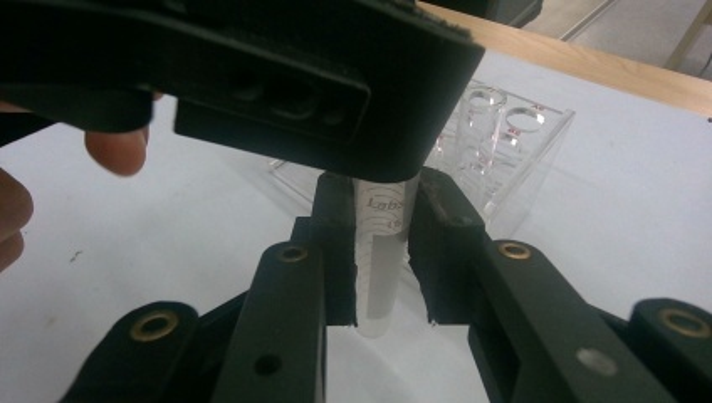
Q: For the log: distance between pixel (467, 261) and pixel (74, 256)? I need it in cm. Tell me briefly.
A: Measured point to point, pixel (467, 261) and pixel (74, 256) are 23.8 cm apart.
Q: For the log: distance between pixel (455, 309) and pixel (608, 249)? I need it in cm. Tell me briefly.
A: Measured point to point, pixel (455, 309) and pixel (608, 249) are 16.9 cm apart.
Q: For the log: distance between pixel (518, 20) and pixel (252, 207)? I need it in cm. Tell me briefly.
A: Measured point to point, pixel (518, 20) and pixel (252, 207) are 179.0 cm apart.
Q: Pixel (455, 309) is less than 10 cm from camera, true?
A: Yep.
